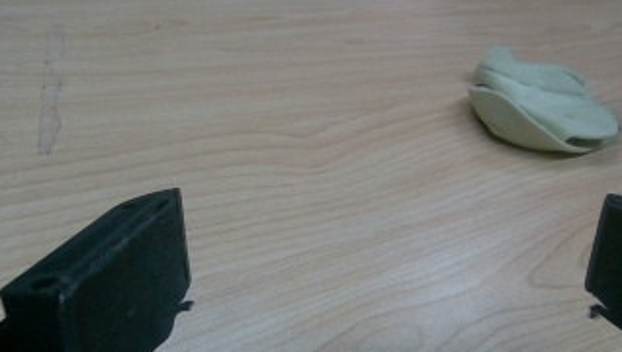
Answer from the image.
What's the z-distance of the spot at (198, 319) from the camera? Answer: 14.4cm
Distance of the spot at (468, 263) relative to the spot at (198, 319)? Answer: 10.5cm
what is distance of the spot at (615, 104) to the camera Answer: 27.8cm
how far is the spot at (615, 104) from the spot at (147, 325) in real life Answer: 32.3cm
The spot at (147, 325) and the spot at (173, 157): which is further from the camera? Answer: The spot at (173, 157)
Do you think the spot at (468, 263) or the spot at (266, 319) is closer to the camera? Answer: The spot at (266, 319)
what depth is the spot at (568, 208) at Answer: 19.4cm
